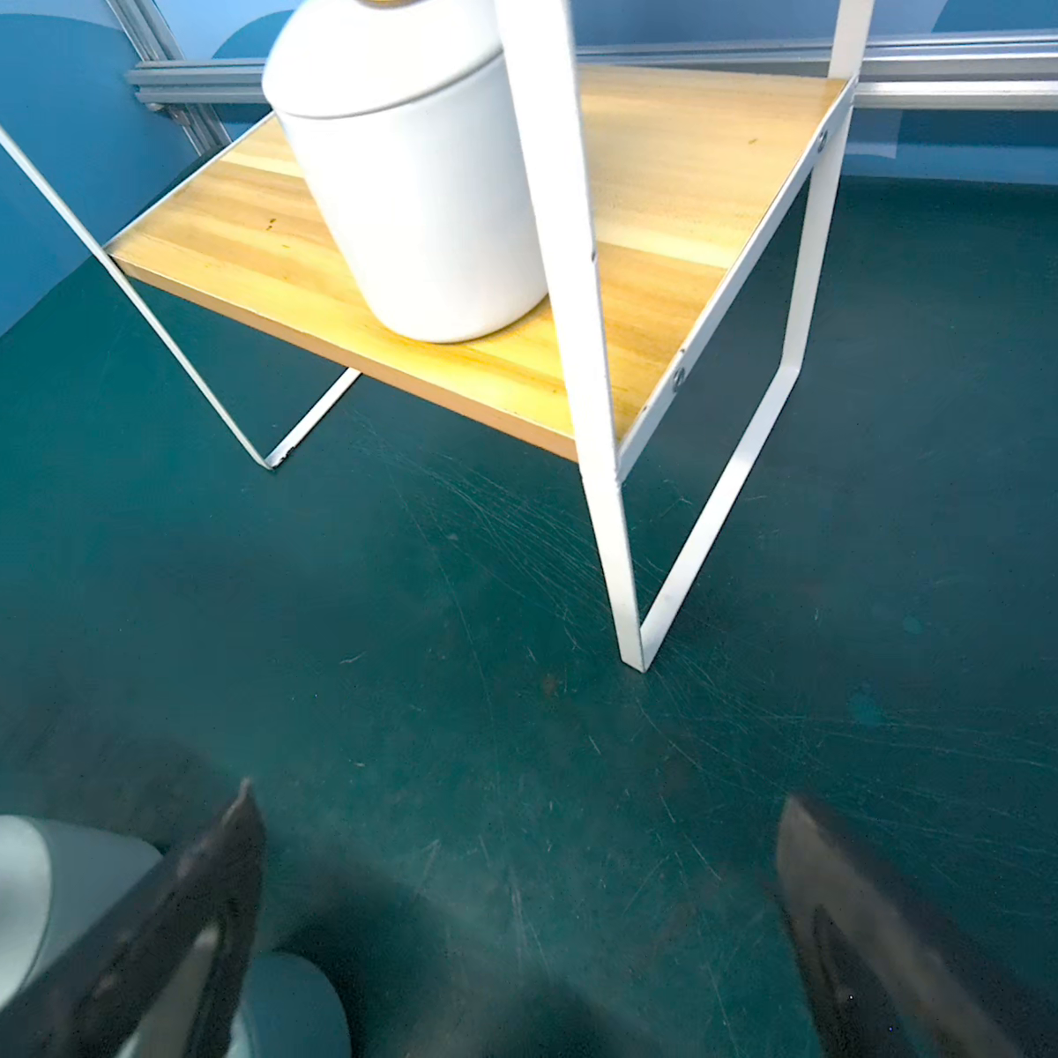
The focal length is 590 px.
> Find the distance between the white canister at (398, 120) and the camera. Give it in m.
0.147
